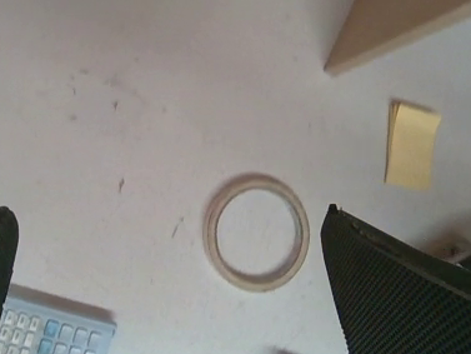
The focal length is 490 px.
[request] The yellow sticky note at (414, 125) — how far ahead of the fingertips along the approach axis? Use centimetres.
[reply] 24.1 cm
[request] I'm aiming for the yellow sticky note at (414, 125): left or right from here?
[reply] right
